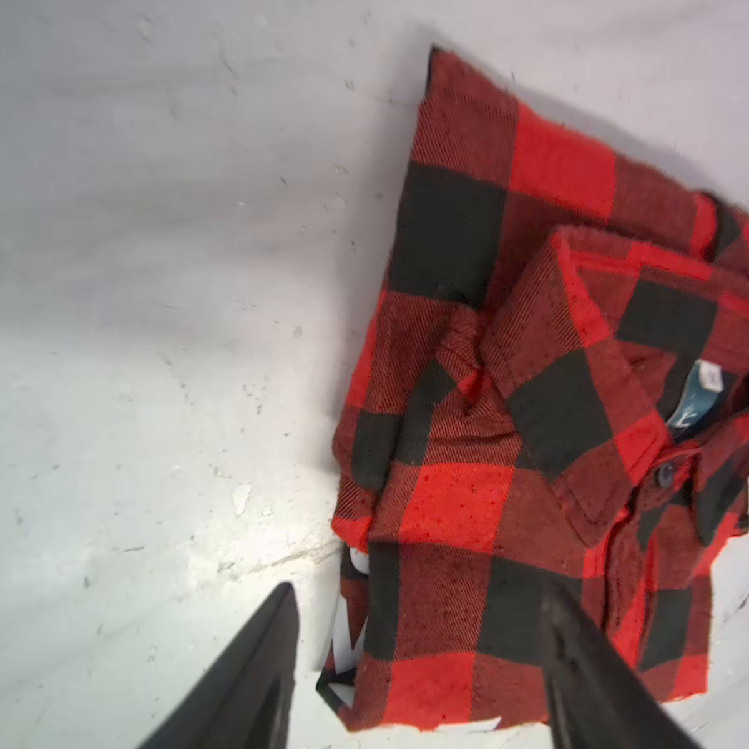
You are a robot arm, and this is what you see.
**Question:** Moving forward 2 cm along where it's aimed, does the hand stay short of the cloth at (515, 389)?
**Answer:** Yes.

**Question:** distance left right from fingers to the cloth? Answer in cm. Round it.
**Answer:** Roughly 3 cm to the right.

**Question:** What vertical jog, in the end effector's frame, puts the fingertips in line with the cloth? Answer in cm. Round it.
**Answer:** 2 cm up in the tool frame.

